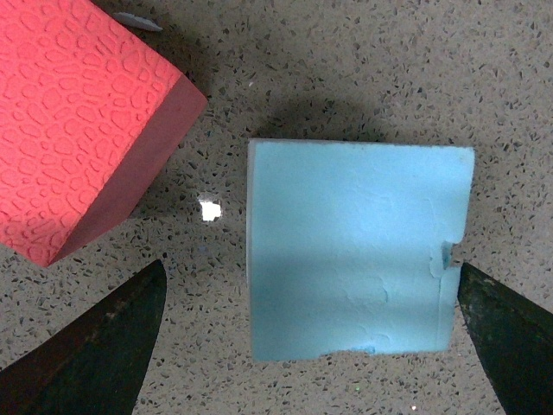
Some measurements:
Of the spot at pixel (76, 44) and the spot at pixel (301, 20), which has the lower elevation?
the spot at pixel (301, 20)
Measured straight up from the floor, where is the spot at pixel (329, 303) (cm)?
6 centimeters
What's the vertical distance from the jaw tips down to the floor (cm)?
5 centimeters
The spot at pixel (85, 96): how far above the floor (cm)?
6 centimeters
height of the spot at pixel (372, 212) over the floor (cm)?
6 centimeters
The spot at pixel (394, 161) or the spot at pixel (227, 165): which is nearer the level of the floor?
the spot at pixel (227, 165)
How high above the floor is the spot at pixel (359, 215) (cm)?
6 centimeters
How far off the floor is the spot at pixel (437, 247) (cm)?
6 centimeters
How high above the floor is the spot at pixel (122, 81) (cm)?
6 centimeters
